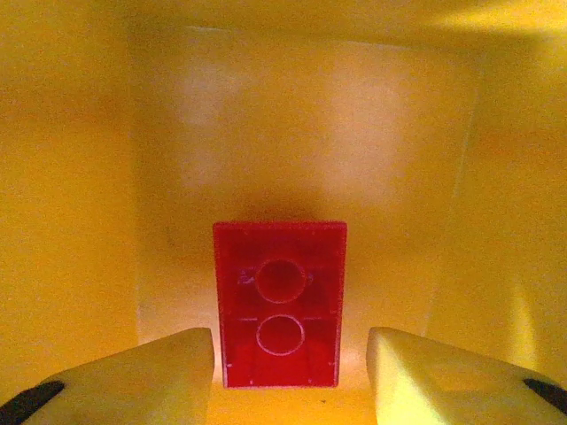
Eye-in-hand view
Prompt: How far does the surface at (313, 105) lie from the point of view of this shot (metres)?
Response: 0.099 m

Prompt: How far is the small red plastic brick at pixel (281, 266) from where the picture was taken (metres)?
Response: 0.092 m

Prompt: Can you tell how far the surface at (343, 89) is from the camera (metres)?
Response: 0.098 m

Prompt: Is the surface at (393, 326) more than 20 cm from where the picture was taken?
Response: no

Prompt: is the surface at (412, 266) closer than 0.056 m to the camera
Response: no

